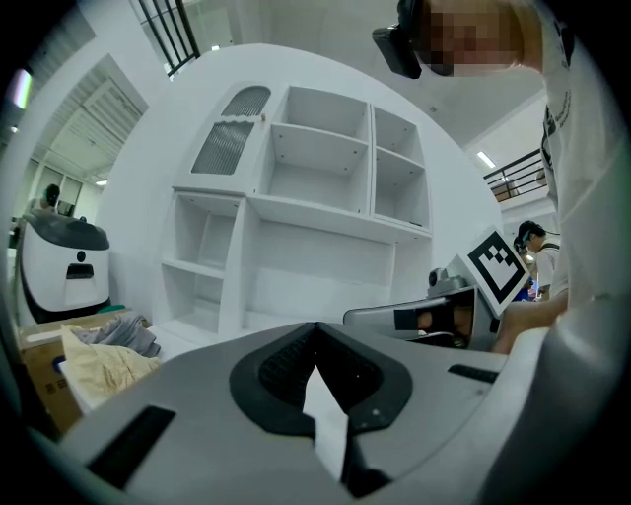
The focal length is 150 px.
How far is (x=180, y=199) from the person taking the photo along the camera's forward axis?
43.6 centimetres

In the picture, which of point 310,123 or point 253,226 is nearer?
point 253,226

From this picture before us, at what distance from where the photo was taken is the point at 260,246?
69.1 cm

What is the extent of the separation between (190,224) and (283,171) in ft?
1.724

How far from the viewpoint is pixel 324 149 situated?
60.2 centimetres

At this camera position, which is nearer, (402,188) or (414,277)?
(414,277)

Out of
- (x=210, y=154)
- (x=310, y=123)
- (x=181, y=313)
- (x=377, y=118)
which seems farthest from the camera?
(x=310, y=123)

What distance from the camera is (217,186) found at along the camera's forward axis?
42.1cm

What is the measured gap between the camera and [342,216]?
0.506 metres

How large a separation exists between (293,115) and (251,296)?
103.6 cm

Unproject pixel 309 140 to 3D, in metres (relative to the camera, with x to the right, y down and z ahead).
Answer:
(-0.028, -0.483, 0.560)

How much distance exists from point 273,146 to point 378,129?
0.623 m

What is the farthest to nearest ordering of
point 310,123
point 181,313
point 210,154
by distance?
point 310,123 > point 181,313 > point 210,154

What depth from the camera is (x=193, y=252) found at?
582 millimetres

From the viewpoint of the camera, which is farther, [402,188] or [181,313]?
[402,188]

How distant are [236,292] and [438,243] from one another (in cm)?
116.9

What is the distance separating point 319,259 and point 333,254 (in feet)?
0.241

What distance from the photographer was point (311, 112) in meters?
0.676

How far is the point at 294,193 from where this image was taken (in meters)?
0.733

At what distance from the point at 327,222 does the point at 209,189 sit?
45.5 cm

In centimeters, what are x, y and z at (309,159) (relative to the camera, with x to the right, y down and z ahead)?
(-3.3, -47.0, 68.7)

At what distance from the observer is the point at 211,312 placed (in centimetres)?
62.0

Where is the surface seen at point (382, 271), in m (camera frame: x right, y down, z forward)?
(0.356, 0.108, 0.757)
